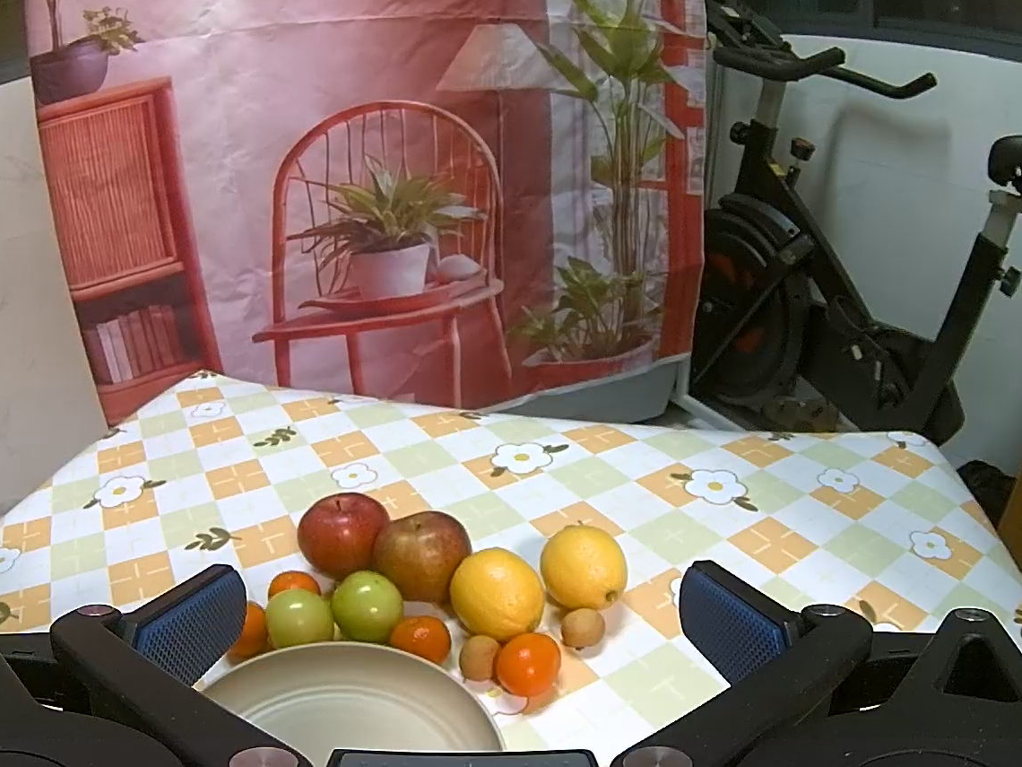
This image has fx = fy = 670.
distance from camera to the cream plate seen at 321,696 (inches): 14.9
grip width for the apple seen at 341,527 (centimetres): 5.4
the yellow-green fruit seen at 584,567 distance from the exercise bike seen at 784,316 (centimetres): 115.1
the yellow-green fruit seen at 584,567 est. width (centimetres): 5.6
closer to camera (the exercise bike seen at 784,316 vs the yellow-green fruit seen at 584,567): yellow-green fruit
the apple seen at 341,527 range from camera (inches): 18.1
